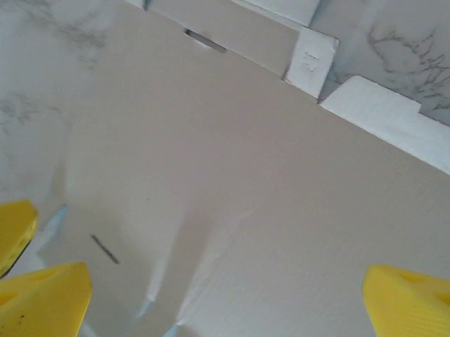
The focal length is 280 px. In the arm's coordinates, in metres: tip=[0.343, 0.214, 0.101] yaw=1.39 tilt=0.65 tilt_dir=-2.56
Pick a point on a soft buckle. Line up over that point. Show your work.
Soft buckle: at (190, 281)
Going straight down, the gripper lands at: (292, 231)
Gap right in the picture ≈ -0.077 m
Gap up in the picture ≈ -0.045 m
Picture right, in the arm's axes = (cos(yaw), sin(yaw)) = (cos(1.39), sin(1.39)) = (0.180, 0.984)
Picture up, in the arm's axes = (-sin(yaw), cos(yaw)) = (-0.984, 0.180)
Move = gap right × picture right + gap up × picture up = -0.077 × (0.180, 0.984) + (-0.045) × (-0.984, 0.180) = (0.030, -0.084) m
Goal = tip + move = (0.343, 0.214) + (0.030, -0.084) = (0.373, 0.130) m
Distance to move = √(0.030² + (-0.084)²) = 0.089 m
Already lined up (within 0.02 m)? 0.089 ≥ 0.02, so no
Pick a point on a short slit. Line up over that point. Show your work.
Short slit: at (104, 248)
Going straight down, the gripper lands at: (292, 231)
Gap right in the picture ≈ -0.171 m
Gap up in the picture ≈ -0.031 m
Picture right, in the arm's axes = (cos(yaw), sin(yaw)) = (cos(1.39), sin(1.39)) = (0.180, 0.984)
Picture up, in the arm's axes = (-sin(yaw), cos(yaw)) = (-0.984, 0.180)
Move = gap right × picture right + gap up × picture up = -0.171 × (0.180, 0.984) + (-0.031) × (-0.984, 0.180) = (0.000, -0.174) m
Goal = tip + move = (0.343, 0.214) + (0.000, -0.174) = (0.343, 0.040) m
Distance to move = √(0.000² + (-0.174)²) = 0.174 m
Already lined up (within 0.02 m)? 0.174 ≥ 0.02, so no
